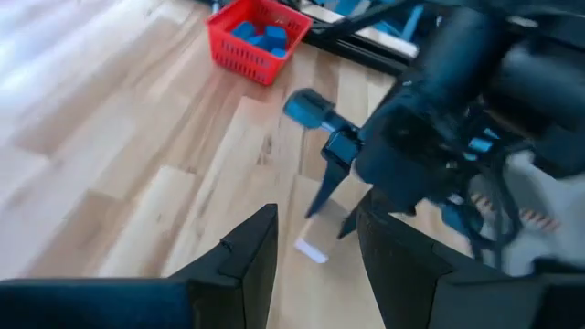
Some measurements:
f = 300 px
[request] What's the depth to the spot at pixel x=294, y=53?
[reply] About 51 centimetres.
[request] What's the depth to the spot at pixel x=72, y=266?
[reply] About 22 centimetres.
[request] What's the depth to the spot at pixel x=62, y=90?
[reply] About 31 centimetres.
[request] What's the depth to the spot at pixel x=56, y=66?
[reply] About 33 centimetres.
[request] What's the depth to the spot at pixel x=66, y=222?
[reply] About 24 centimetres.
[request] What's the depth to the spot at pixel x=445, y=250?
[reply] About 7 centimetres.
